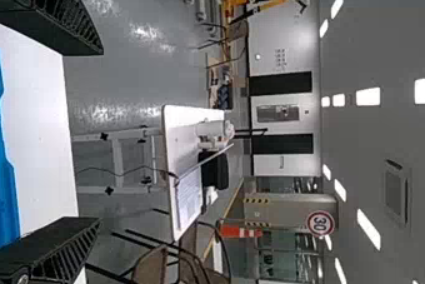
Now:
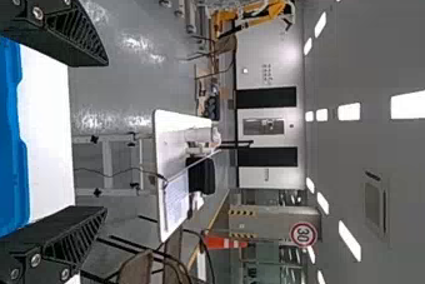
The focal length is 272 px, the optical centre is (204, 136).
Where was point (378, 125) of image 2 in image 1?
[399, 111]
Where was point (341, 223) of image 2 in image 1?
[360, 211]
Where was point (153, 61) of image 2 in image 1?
[162, 52]
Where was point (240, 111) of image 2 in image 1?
[254, 99]
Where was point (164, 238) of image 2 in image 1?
[177, 236]
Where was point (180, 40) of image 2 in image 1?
[190, 28]
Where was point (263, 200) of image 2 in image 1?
[278, 188]
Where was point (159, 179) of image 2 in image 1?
[170, 177]
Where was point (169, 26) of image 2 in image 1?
[178, 14]
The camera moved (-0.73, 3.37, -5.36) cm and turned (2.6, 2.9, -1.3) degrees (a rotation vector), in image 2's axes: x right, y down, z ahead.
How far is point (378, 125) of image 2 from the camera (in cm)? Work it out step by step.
In image 1: (399, 111)
Lens distortion: small
Corrected for the turn = (399, 111) rotated by (-2.6, -2.9, 1.3) degrees = (379, 128)
Parallax in y = 128 - 125 = 3 px, too small to triangulate
Depth: about 377.5 cm
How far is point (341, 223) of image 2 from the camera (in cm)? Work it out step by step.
In image 1: (360, 211)
Lens distortion: small
Corrected for the turn = (360, 211) rotated by (-2.6, -2.9, 1.3) degrees = (342, 226)
Parallax in y = 226 - 223 = 3 px, too small to triangulate
Depth: about 547.0 cm
